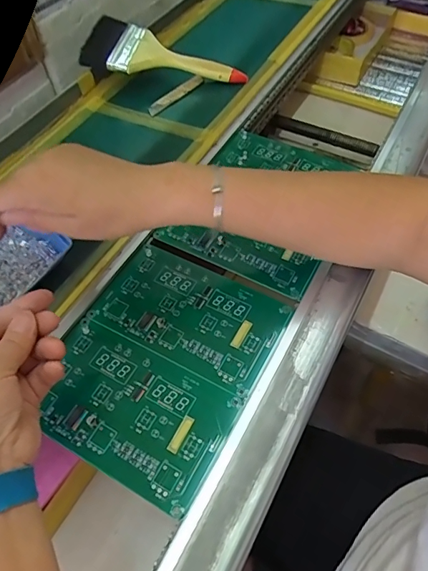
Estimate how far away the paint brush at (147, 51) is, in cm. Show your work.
Opposite edges: (89, 35), (244, 83)
Real size across the line of sight ≈ 23.4 cm
Size in the image = √((244 - 89)² + (83 - 35)²) = 162 px
Focal length ≈ 440 px
Depth = focal length × real size / size in the image = 440 × 23.4 / 162 = 63.6 cm
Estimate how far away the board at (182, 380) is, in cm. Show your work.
Opposite edges: (212, 271), (105, 474)
Real size across the line of sight ≈ 20.4 cm
Size in the image = √((212 - 105)² + (474 - 271)²) = 229 px
Depth = focal length × real size / size in the image = 440 × 20.4 / 229 = 39.2 cm
